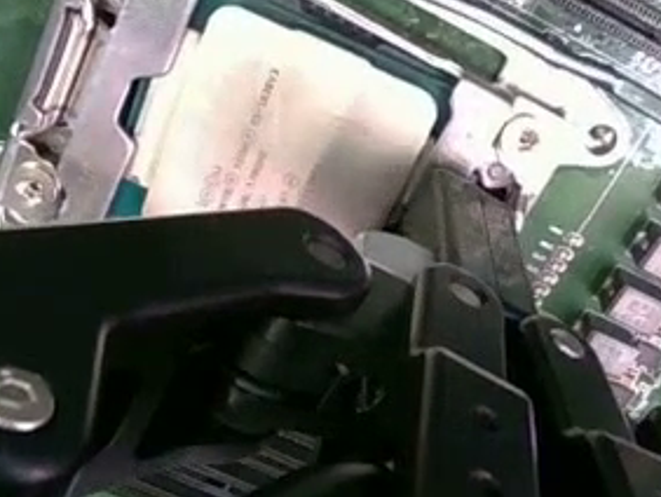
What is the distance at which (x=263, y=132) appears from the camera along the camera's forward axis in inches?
5.99

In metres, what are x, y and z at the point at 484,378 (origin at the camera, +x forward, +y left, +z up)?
(0.101, -0.017, -0.014)

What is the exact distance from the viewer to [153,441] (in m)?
0.11

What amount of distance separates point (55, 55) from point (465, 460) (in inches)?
3.98

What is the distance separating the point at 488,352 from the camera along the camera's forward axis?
11.2 centimetres

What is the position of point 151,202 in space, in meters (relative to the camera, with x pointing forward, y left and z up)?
(0.161, 0.030, 0.008)

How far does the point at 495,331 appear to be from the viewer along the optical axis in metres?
0.12

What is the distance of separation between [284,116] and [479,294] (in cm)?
4.5

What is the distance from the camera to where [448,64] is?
151mm

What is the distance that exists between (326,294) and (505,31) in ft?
0.21

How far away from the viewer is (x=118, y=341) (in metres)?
0.09

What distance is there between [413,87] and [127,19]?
0.150ft

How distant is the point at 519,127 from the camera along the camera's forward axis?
5.92 inches

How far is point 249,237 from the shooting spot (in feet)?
0.37

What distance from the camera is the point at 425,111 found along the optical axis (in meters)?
0.15

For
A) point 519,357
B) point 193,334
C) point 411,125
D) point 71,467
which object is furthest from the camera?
point 411,125

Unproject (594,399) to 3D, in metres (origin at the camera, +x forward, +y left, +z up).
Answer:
(0.116, -0.034, -0.019)

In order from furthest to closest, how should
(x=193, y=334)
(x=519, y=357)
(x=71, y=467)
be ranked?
1. (x=519, y=357)
2. (x=193, y=334)
3. (x=71, y=467)

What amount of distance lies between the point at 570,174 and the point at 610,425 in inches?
2.35

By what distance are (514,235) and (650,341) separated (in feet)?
0.13

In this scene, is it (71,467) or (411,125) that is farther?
(411,125)

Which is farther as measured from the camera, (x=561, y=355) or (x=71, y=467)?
(x=561, y=355)

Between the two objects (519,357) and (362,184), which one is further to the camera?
(362,184)
